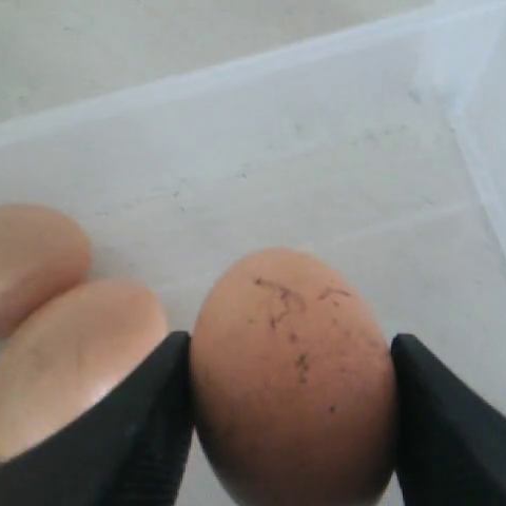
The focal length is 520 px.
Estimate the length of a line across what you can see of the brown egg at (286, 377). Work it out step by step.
Actual size: about 3.8 cm
Endpoints: (192, 377), (393, 377)
Apparent size = 393 - 192 = 201 px
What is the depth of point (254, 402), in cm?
8.9
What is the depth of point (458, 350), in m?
0.176
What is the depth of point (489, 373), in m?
0.173
